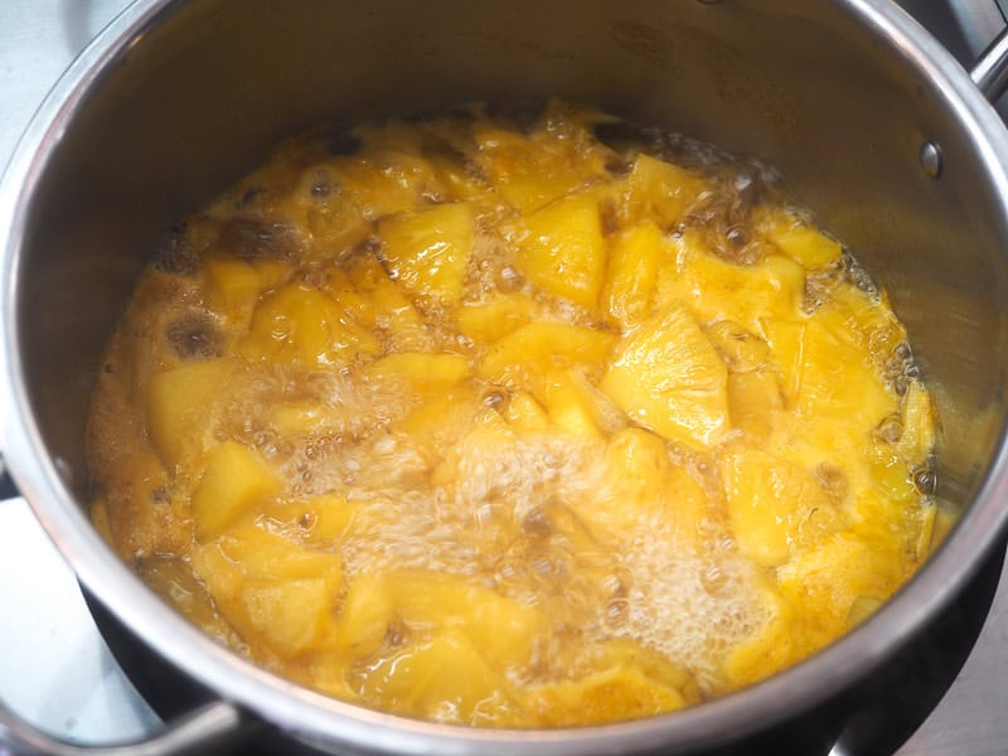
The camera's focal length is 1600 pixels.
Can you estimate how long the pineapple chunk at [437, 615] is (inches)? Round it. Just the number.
2
